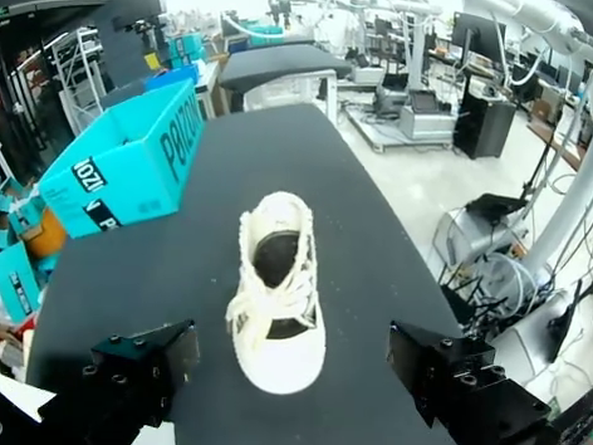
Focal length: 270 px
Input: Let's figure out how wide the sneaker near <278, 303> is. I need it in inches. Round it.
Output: 3 in
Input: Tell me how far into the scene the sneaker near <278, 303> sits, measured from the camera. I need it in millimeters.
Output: I'd say 240 mm.
